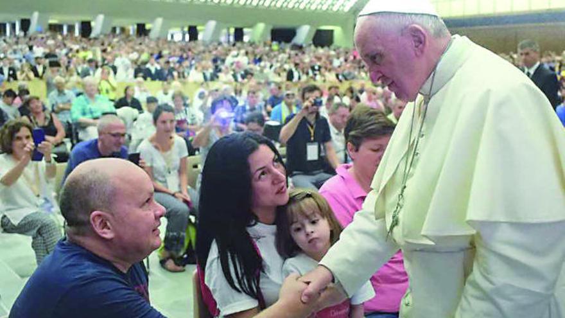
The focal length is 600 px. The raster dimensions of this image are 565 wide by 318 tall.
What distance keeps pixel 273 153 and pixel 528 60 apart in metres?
5.65

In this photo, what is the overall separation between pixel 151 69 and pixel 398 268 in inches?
638

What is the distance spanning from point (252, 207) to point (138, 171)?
525 mm

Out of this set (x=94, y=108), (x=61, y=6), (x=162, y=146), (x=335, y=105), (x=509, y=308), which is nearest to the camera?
(x=509, y=308)

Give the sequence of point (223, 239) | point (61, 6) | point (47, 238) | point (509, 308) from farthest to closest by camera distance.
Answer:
point (61, 6)
point (47, 238)
point (223, 239)
point (509, 308)

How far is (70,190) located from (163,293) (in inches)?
119

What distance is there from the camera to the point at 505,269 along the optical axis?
1326mm

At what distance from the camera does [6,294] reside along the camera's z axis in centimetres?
437

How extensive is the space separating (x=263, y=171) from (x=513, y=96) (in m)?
0.93

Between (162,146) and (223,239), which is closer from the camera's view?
(223,239)

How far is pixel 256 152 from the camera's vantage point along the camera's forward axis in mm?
2082

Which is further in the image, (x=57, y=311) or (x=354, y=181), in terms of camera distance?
(x=354, y=181)

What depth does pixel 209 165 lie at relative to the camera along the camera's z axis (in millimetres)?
2082

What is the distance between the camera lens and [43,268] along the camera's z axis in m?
1.58

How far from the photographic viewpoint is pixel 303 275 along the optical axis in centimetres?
188

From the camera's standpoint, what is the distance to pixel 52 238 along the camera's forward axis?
454 cm

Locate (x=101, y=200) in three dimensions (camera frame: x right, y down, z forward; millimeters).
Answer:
(-486, 111, 1608)

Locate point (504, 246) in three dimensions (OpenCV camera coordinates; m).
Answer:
(0.49, 0.19, 1.33)

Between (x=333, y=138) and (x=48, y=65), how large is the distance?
38.5 feet

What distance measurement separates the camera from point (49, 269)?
156 centimetres

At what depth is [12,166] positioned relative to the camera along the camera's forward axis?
4.54 meters

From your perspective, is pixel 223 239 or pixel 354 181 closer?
pixel 223 239

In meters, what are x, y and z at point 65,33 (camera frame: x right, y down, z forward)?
(-11.57, -6.68, 31.91)
